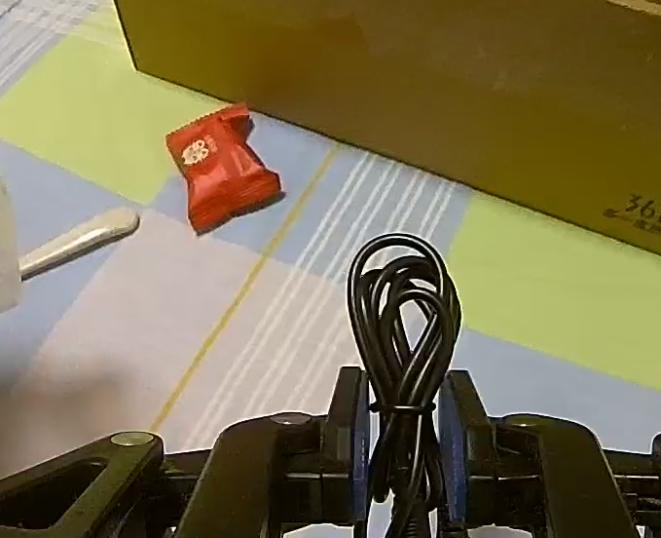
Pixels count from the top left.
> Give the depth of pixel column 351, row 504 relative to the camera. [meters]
The depth is 0.093m.
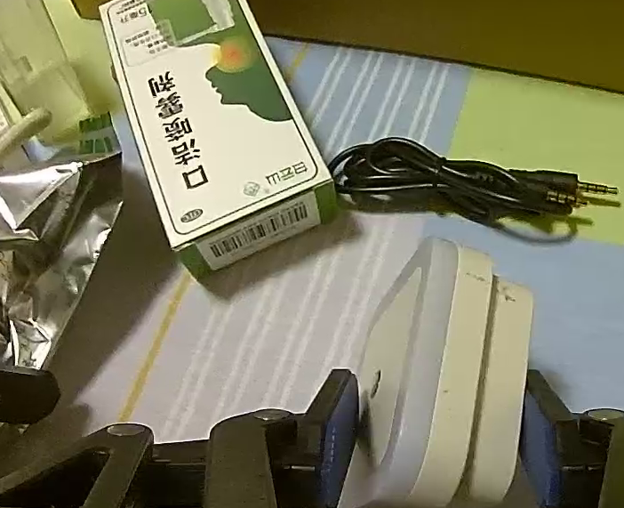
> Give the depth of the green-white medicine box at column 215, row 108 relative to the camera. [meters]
The depth is 0.215m.
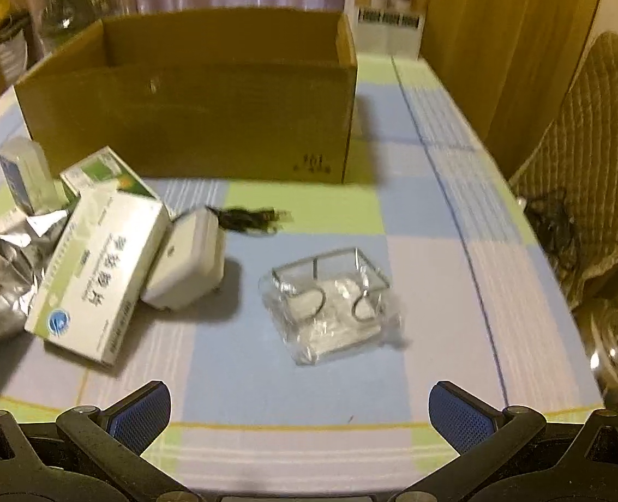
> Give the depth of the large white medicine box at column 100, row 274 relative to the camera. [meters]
The depth is 0.261m.
